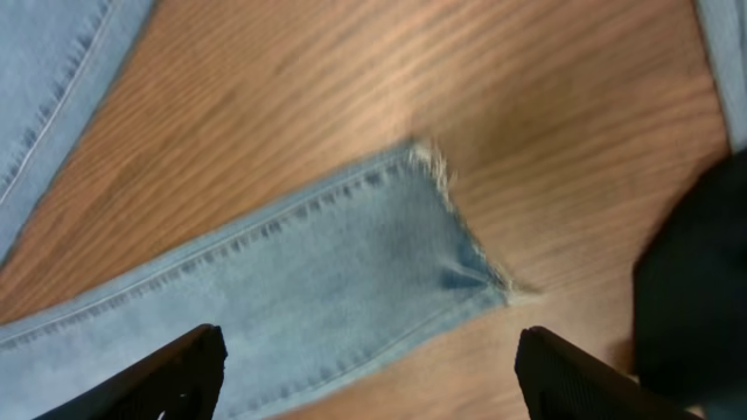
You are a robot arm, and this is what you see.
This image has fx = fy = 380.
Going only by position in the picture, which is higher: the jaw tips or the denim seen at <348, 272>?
The denim seen at <348, 272>
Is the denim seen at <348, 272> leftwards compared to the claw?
Yep
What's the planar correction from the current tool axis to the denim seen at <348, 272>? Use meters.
0.017 m to the left, 0.085 m down
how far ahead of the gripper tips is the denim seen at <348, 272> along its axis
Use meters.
0.158 m
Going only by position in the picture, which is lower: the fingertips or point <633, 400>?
Point <633, 400>
